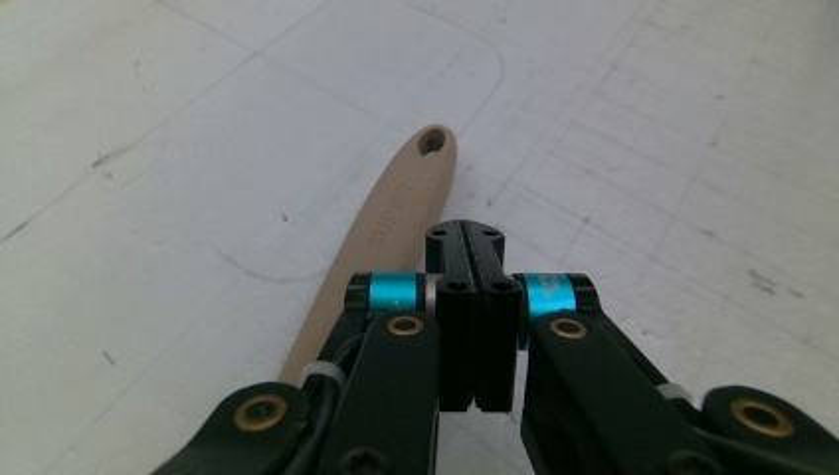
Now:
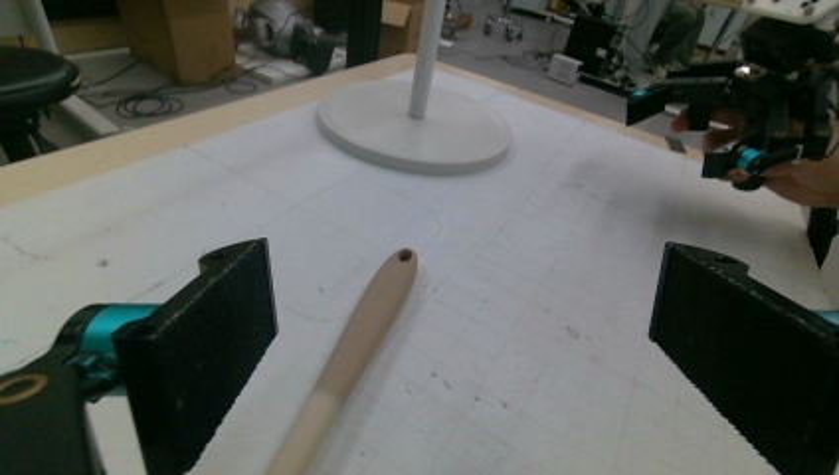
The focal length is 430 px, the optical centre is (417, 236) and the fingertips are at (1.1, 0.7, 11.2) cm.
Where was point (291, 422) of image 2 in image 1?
out of view
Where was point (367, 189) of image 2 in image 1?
[376, 9]
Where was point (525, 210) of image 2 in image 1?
[662, 21]
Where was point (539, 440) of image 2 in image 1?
out of view
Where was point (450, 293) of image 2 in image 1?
[518, 209]
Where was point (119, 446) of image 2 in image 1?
out of view
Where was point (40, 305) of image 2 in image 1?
out of view
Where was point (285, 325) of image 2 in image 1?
[221, 295]
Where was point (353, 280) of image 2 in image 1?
[342, 192]
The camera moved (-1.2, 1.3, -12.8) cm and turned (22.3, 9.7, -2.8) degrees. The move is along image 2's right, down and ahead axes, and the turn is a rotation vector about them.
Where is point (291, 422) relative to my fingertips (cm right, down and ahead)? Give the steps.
Match in image 1: out of view, so can't triangulate
Estimated depth ≈ 18.9 cm
Right of the camera = (x - centre x) × depth / focal length = (291 - 417) × 18.9 / 430 = -5.5 cm
Down from the camera = (y - centre y) × depth / focal length = (422 - 236) × 18.9 / 430 = 8.2 cm
Offset = (right, down, depth) - fingertips = (-5.5, 8.2, 18.9) - (1.1, 0.7, 11.2) = (-6.6, 7.5, 7.7) cm
Would the fingertips close on that exact spot? no
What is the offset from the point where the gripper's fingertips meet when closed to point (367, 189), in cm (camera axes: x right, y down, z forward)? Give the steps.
Match in image 1: (376, 9)
Lens distortion: small
With the camera's turn undone = (376, 9) rotated by (-22.3, -9.7, 2.8) degrees = (315, 188)
Disparity in x = 315 - 367 = -52 px
Pixels from centre = 315 - 417 = -102 px
Depth = (focal length × move right - pixels from centre × move ahead) / disparity = (430 × (-1.2) - (-102) × (-12.8)) / (-52) = (-516 - 1305.6) / (-52) = -1821.6 / (-52) = 35.0 cm
Right of the camera = (x - centre x) × depth / focal length = (367 - 417) × 35.0 / 430 = -4.1 cm
Down from the camera = (y - centre y) × depth / focal length = (189 - 236) × 35.0 / 430 = -3.8 cm
Offset = (right, down, depth) - fingertips = (-4.1, -3.8, 35.0) - (1.1, 0.7, 11.2) = (-5.2, -4.5, 23.8) cm
Would the fingertips close on that exact spot? no
